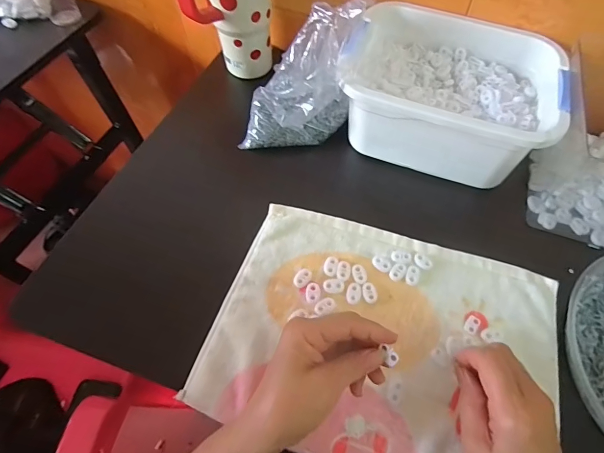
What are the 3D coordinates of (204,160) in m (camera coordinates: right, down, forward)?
(-0.135, -0.095, 0.538)

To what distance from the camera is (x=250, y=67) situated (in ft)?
1.832

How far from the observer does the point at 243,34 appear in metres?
0.504

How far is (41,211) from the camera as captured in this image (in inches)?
29.36

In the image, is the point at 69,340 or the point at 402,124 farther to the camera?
the point at 69,340

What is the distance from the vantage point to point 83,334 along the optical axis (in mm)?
475

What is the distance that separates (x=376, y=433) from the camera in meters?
0.335

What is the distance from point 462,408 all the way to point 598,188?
347 millimetres

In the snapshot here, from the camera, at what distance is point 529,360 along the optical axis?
1.161 ft

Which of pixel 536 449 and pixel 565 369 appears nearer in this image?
pixel 536 449

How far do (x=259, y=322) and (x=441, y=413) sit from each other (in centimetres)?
19.0

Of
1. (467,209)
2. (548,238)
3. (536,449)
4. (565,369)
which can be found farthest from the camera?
(467,209)

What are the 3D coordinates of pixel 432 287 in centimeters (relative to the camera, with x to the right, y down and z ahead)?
(14.3, 6.5, 39.7)

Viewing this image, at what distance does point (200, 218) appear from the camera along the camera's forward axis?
0.552 m

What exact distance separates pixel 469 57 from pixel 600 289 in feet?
1.066

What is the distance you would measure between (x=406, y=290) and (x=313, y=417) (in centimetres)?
17.2

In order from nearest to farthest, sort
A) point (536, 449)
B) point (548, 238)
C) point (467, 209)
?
point (536, 449) → point (548, 238) → point (467, 209)

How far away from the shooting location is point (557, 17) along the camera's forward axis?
411 mm

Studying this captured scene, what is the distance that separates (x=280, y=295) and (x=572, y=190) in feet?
1.278

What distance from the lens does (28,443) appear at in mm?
796

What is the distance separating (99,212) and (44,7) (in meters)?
0.474

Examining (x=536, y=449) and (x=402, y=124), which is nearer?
(x=536, y=449)

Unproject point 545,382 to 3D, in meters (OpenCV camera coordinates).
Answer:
(0.235, 0.150, 0.346)
